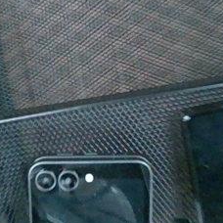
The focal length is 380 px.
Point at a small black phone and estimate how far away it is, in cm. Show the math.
Pixel: (89, 220)
Edge pixels: (31, 222), (149, 222)
Size in the image = 149 - 31 = 118 px
Actual size ≈ 7.0 cm
Depth = focal length * actual size / size in the image = 380 * 7.0 / 118 = 22.5 cm
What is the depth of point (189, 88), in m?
0.201
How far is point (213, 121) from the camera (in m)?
0.213
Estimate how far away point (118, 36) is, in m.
0.340
